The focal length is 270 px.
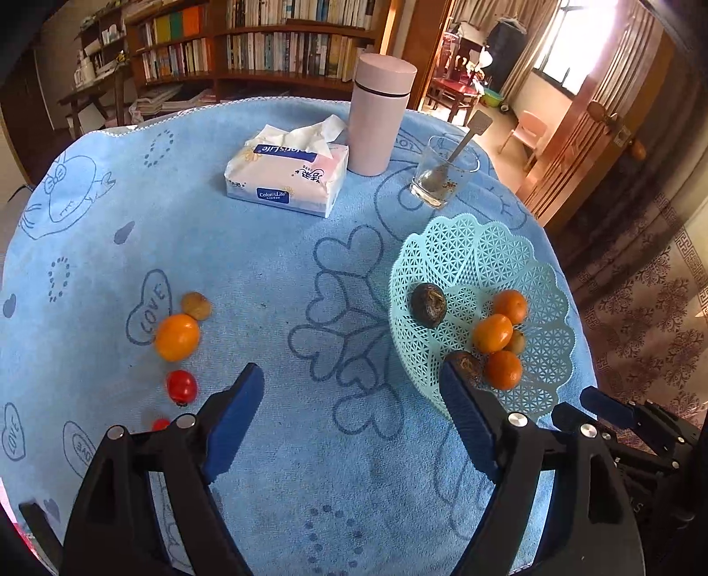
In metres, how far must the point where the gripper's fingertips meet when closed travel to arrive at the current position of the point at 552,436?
0.10

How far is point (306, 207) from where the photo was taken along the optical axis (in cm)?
28.2

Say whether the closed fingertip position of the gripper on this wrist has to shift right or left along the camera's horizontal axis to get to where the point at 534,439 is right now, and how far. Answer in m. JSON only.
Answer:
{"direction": "right", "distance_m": 0.056}

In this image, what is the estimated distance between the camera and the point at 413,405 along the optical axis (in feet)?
0.73

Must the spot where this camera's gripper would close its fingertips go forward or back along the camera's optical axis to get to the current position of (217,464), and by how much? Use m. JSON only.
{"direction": "back", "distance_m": 0.064}

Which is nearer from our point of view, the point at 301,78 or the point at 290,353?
the point at 290,353

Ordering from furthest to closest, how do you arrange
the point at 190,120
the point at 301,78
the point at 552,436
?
the point at 301,78
the point at 190,120
the point at 552,436

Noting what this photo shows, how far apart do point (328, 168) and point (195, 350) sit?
8.80 inches

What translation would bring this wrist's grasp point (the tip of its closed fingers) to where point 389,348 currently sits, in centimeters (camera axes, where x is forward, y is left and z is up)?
(11.2, -3.5, -1.6)

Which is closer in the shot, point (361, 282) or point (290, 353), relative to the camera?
point (290, 353)

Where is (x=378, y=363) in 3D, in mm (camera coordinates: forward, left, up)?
(235, -24, -62)

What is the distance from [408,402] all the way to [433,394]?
3.1 centimetres

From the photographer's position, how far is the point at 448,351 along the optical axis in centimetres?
24.9

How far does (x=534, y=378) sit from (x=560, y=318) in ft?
0.24

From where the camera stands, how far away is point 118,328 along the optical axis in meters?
0.20

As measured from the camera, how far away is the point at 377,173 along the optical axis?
0.34 metres

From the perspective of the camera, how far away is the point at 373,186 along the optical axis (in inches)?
12.99

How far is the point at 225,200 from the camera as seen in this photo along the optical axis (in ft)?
0.94

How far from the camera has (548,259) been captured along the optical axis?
0.985 feet

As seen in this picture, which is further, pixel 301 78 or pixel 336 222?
pixel 301 78

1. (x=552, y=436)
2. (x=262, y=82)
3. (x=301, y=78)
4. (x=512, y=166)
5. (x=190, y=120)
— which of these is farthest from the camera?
(x=512, y=166)

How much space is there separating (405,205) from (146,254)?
31.2 cm

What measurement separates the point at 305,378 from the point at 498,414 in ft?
0.57

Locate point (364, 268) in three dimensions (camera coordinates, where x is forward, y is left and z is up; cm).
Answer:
(27.3, -1.3, 2.4)

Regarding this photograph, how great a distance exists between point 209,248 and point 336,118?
21.5 centimetres

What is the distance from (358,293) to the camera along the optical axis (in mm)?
260

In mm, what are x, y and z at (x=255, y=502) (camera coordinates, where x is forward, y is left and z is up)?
(165, 79, -173)
